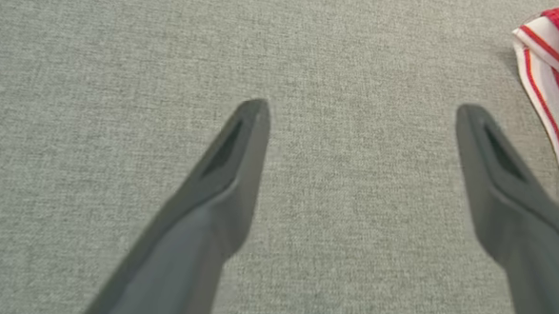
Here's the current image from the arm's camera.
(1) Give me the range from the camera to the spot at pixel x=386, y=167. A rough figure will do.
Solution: The camera is 21 centimeters from the spot at pixel x=386, y=167.
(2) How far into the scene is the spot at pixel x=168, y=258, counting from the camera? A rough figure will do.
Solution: It's about 7 centimeters away.
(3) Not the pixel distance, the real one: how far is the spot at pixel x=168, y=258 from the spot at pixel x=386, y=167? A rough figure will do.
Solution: Around 15 centimeters.
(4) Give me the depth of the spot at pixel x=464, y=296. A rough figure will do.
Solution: 19 centimeters or so.
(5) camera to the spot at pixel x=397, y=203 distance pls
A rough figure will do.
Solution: Looks like 20 centimeters.
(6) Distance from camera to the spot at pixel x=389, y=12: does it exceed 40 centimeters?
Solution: no
